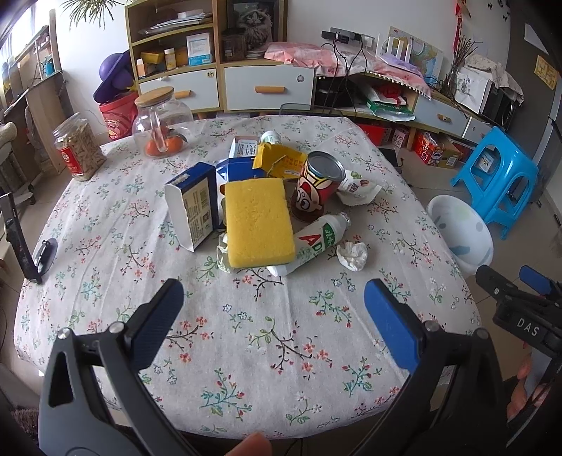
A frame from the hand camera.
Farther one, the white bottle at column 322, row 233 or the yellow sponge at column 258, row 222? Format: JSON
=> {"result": "white bottle"}
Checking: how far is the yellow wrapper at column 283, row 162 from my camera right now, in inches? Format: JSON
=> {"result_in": 12.3}
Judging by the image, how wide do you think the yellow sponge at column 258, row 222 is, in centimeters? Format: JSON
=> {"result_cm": 5.7}
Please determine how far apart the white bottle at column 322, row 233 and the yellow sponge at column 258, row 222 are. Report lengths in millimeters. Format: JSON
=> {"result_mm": 80}
